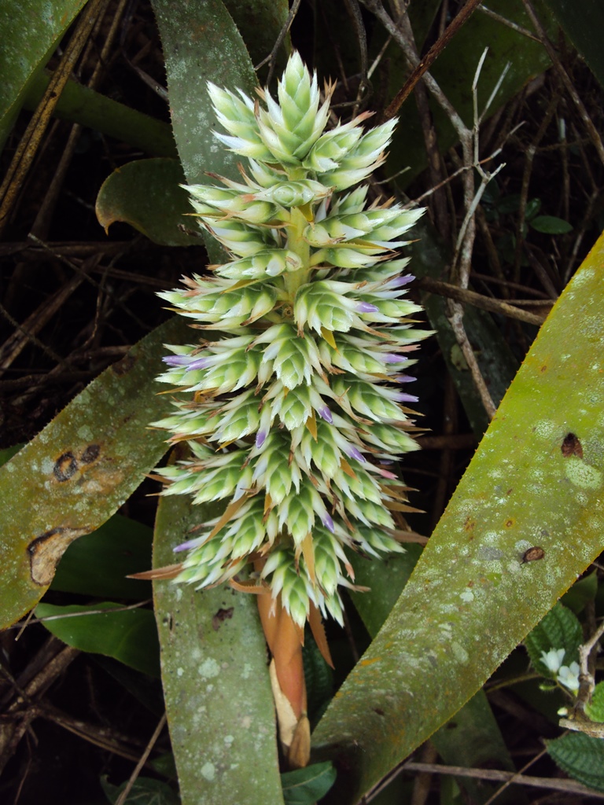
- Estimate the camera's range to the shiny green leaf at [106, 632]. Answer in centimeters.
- about 37.4cm
